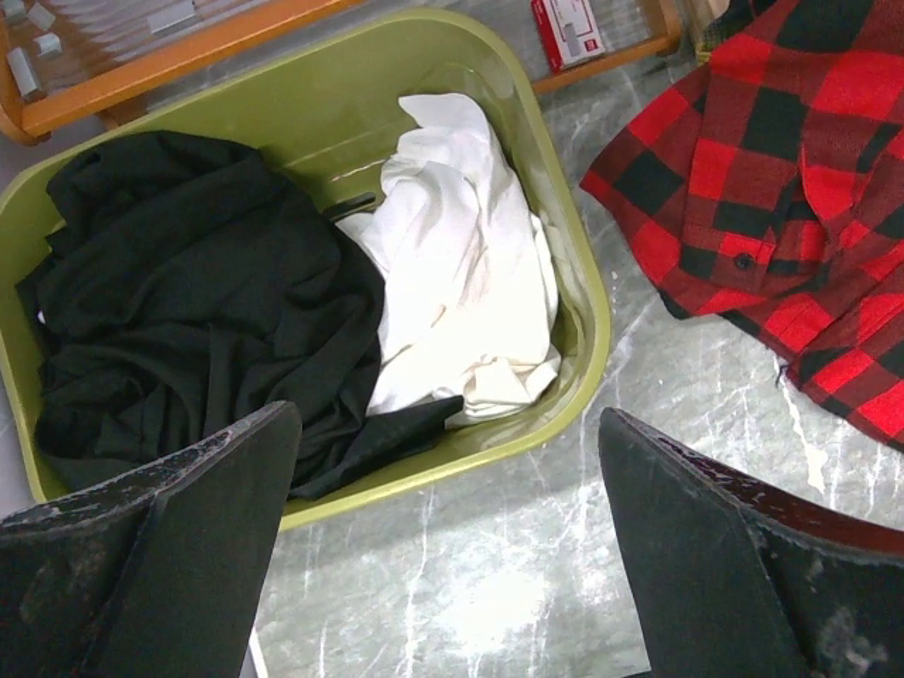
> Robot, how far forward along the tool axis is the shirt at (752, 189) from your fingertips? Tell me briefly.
Close to 9.3 in.
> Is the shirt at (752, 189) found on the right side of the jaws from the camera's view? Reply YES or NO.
YES.
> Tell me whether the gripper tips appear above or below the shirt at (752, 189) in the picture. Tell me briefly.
In the picture, the gripper tips are below the shirt at (752, 189).
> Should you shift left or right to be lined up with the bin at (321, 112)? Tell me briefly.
For the bin at (321, 112), it's left.
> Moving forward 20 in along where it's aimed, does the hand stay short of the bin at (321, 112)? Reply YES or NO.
NO.
